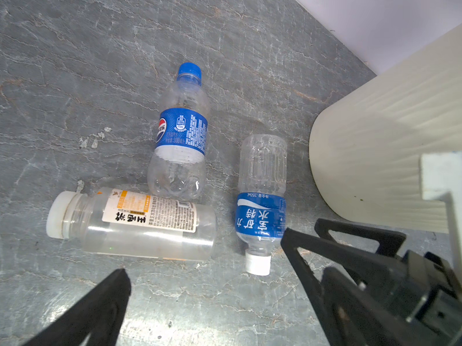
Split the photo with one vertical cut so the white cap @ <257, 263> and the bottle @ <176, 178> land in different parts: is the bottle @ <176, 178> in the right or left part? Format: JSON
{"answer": "left"}
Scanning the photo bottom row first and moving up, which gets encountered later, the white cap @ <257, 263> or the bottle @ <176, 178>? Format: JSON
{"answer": "the bottle"}
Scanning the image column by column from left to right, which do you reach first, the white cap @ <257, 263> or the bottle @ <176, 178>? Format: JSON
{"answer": "the bottle"}
